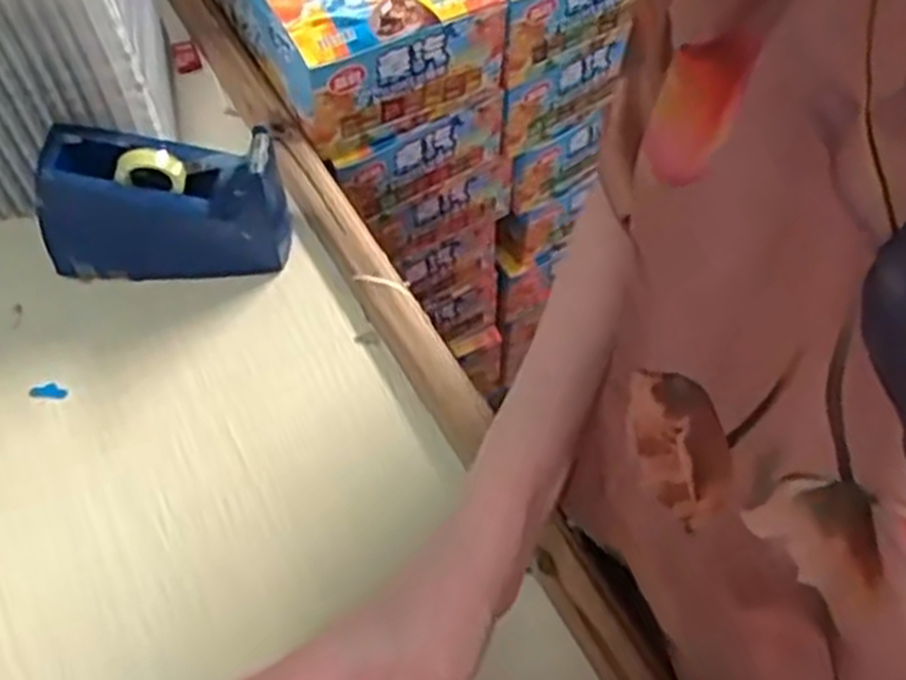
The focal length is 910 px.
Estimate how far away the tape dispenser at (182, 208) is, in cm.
53.6
